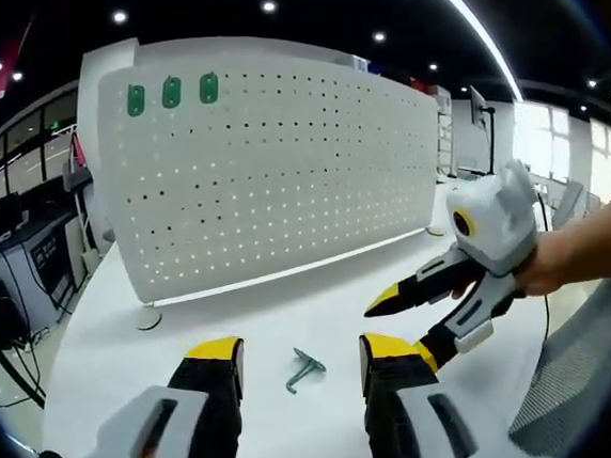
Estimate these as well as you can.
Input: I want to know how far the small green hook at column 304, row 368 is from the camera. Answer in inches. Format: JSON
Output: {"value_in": 8.3}
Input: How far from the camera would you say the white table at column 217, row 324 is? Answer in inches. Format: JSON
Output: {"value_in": 11.0}
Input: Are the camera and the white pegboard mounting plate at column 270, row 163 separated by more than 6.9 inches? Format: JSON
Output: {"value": true}
